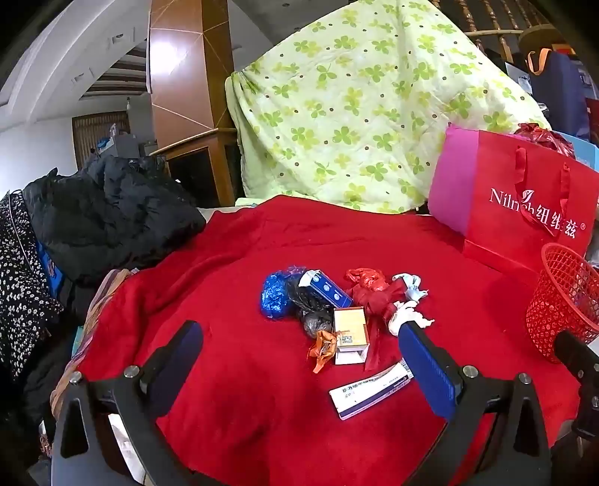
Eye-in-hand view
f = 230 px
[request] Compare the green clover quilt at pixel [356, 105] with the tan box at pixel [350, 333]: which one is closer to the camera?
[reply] the tan box
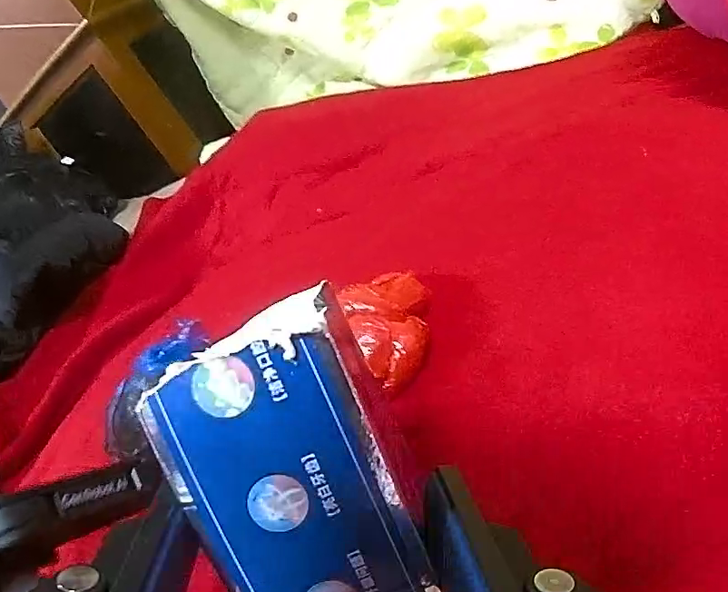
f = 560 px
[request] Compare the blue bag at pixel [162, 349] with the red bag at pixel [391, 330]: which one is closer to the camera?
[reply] the red bag
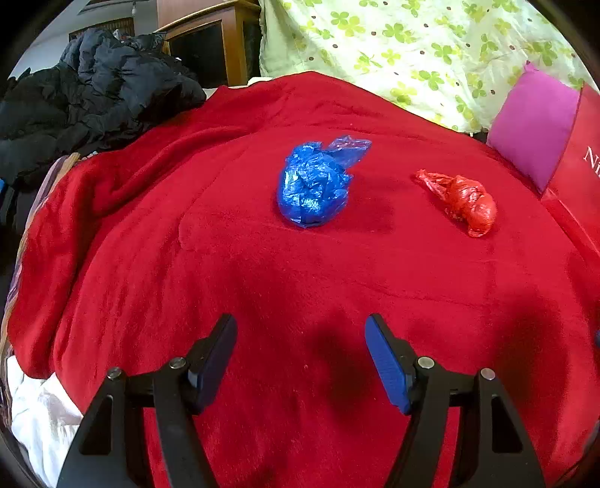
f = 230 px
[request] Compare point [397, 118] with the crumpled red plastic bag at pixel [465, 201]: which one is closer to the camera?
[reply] the crumpled red plastic bag at pixel [465, 201]
